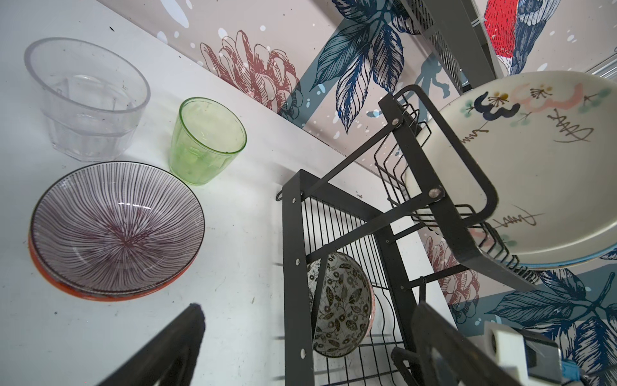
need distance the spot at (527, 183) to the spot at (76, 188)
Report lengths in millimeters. ~415 mm
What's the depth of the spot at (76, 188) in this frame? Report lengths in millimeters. ~178 mm
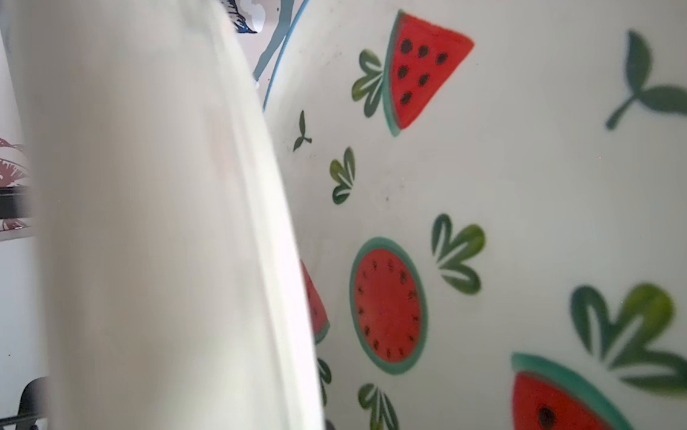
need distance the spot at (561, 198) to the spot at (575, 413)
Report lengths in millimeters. ~41 mm
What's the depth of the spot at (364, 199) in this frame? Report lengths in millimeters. ~144 mm
